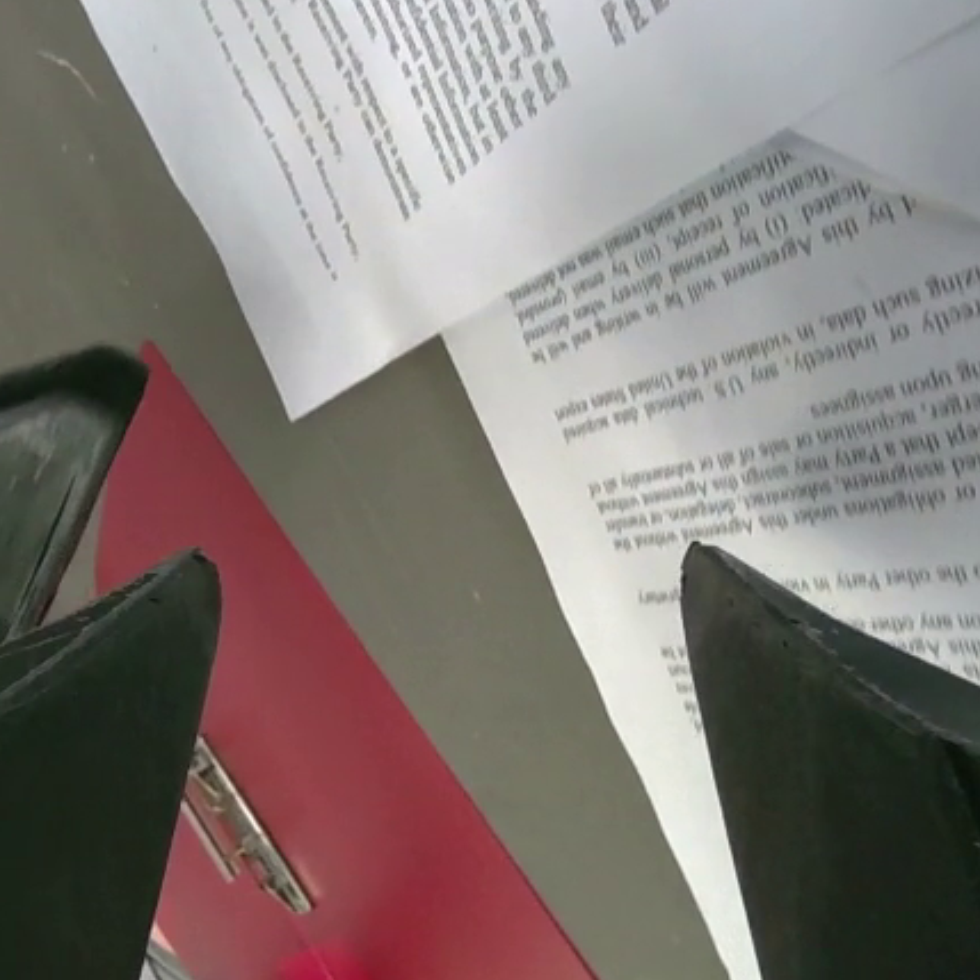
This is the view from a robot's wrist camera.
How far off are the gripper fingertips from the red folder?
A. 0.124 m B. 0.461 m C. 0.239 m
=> C
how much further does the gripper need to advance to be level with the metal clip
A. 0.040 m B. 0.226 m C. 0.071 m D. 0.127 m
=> C
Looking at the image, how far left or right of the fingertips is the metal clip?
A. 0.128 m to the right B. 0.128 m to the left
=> B
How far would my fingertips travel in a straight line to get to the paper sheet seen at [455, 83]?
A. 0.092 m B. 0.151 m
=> A
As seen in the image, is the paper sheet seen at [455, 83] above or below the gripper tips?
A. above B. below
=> A
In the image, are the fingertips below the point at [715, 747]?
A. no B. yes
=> A
